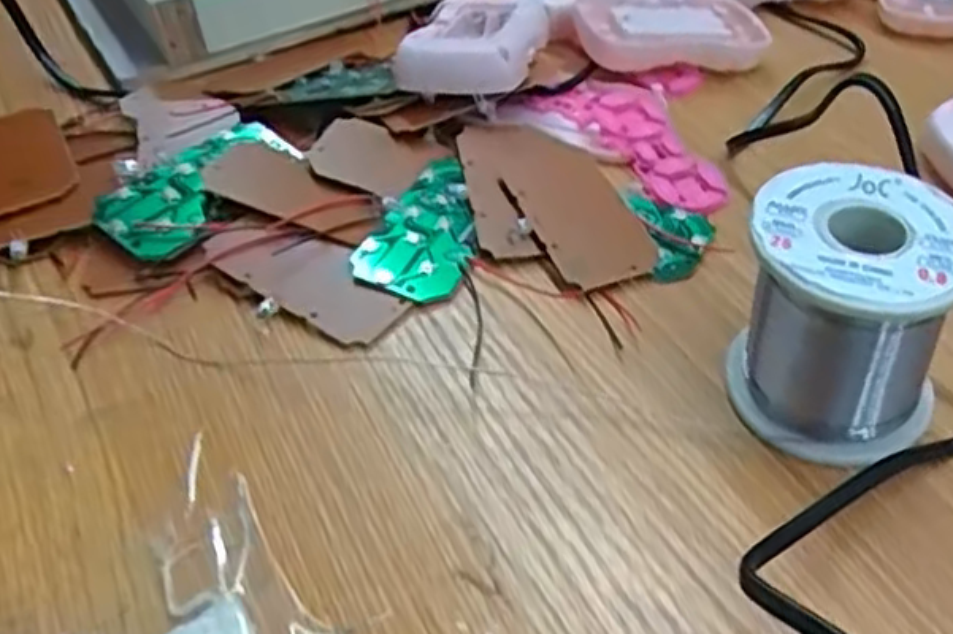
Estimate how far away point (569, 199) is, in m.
0.362
